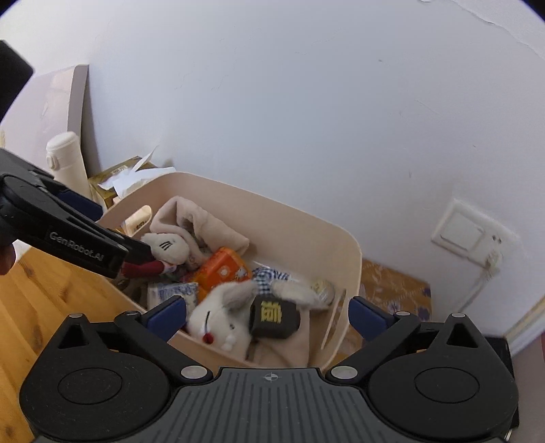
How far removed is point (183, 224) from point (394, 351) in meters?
0.321

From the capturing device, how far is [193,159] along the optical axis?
17.26 inches

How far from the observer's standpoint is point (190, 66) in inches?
12.87

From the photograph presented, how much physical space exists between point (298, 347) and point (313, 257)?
0.452 ft

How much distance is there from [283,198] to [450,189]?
0.281 meters

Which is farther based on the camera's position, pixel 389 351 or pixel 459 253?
pixel 459 253

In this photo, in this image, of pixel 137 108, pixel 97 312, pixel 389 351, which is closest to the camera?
pixel 389 351

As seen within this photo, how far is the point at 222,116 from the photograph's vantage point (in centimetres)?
37.0

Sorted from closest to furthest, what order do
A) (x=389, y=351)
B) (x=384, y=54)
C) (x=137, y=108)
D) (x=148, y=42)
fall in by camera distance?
1. (x=389, y=351)
2. (x=384, y=54)
3. (x=148, y=42)
4. (x=137, y=108)

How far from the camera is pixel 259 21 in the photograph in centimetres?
25.8

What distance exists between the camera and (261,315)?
217 mm

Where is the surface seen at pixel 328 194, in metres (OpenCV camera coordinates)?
(0.084, -0.070, 0.399)

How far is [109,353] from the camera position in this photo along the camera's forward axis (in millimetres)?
56

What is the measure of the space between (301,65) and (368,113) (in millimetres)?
114

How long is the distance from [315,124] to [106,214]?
1.003 ft

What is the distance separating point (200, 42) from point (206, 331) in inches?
15.88

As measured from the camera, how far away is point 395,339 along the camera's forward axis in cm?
7.0

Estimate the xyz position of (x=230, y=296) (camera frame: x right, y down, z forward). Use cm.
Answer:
(-4.3, 5.5, 22.9)

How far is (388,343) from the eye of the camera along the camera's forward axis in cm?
6.8

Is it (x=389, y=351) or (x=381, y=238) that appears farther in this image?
(x=381, y=238)

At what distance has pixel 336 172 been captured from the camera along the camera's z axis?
0.373 metres

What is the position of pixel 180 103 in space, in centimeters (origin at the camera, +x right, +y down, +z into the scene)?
(-16.9, -23.5, 37.5)
